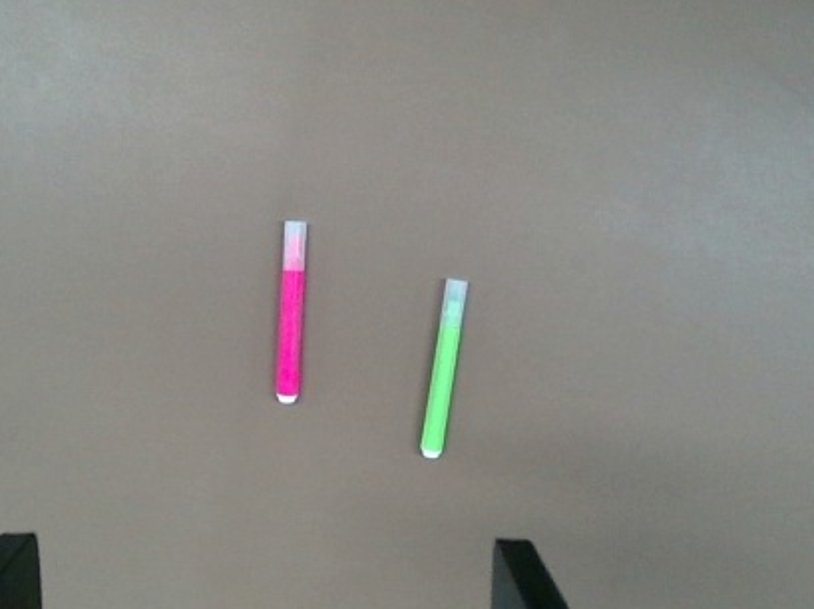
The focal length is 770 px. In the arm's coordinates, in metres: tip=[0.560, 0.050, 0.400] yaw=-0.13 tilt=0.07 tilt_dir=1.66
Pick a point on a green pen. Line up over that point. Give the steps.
Green pen: at (454, 289)
Going straight down, the gripper lands at: (313, 330)
Offset right in the image ≈ 0.102 m
Offset up in the image ≈ 0.029 m
Image right, in the arm's axes = (cos(yaw), sin(yaw)) = (cos(-0.13), sin(-0.13)) = (0.992, -0.130)
Image up, in the arm's axes = (-sin(yaw), cos(yaw)) = (0.130, 0.992)
Move = offset right × image right + offset up × image up = 0.102 × (0.992, -0.130) + 0.029 × (0.130, 0.992) = (0.105, 0.016) m
Target = tip + move = (0.560, 0.050) + (0.105, 0.016) = (0.665, 0.066) m
Distance to move = √(0.105² + 0.016²) = 0.106 m
Already lined up (within 0.02 m)? 0.106 ≥ 0.02, so no
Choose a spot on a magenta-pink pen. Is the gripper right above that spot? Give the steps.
Magenta-pink pen: at (295, 229)
Going straight down, the gripper lands at: (313, 330)
Offset right in the image ≈ -0.012 m
Offset up in the image ≈ 0.074 m
Image right, in the arm's axes = (cos(yaw), sin(yaw)) = (cos(-0.13), sin(-0.13)) = (0.992, -0.130)
Image up, in the arm's axes = (-sin(yaw), cos(yaw)) = (0.130, 0.992)
Move = offset right × image right + offset up × image up = -0.012 × (0.992, -0.130) + 0.074 × (0.130, 0.992) = (-0.002, 0.075) m
Target = tip + move = (0.560, 0.050) + (-0.002, 0.075) = (0.558, 0.125) m
Distance to move = √((-0.002)² + 0.075²) = 0.075 m
Lined up (within 0.02 m)? 0.075 ≥ 0.02, so no
